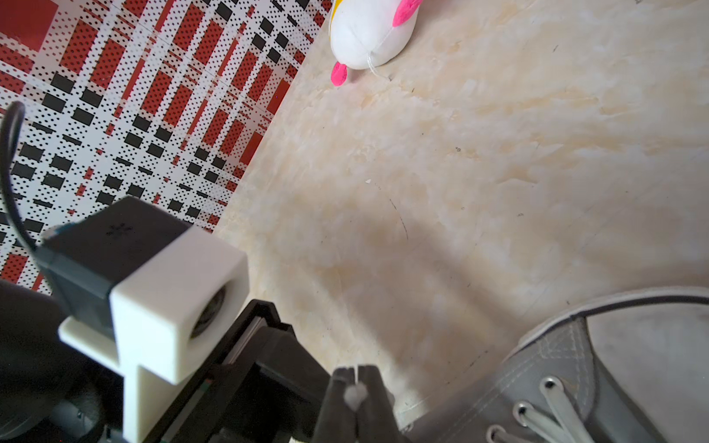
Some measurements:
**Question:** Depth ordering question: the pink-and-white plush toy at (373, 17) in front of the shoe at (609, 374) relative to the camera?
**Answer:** no

